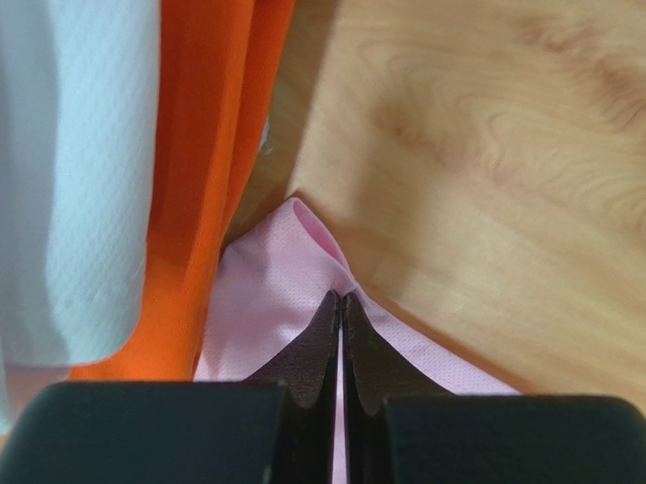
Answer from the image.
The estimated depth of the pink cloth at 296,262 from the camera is 15 centimeters.
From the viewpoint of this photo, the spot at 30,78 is 6 centimeters away.
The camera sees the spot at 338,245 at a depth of 14 centimeters.
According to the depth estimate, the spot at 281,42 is 11 centimeters from the camera.
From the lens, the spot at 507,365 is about 15 centimeters away.
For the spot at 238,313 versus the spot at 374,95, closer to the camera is the spot at 374,95.
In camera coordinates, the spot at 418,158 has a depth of 13 centimeters.
